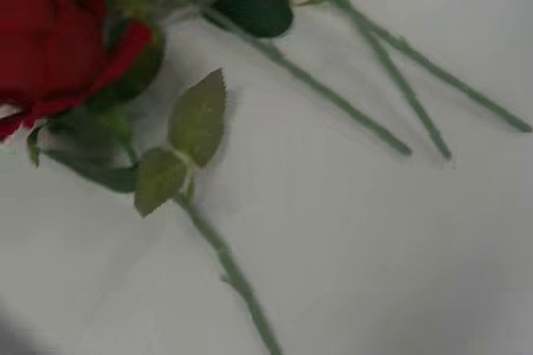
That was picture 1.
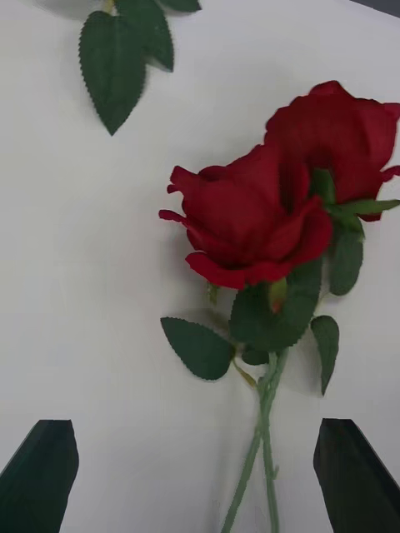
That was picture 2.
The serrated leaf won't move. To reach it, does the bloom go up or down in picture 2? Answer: Down.
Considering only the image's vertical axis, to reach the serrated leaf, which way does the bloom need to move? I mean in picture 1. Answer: Down.
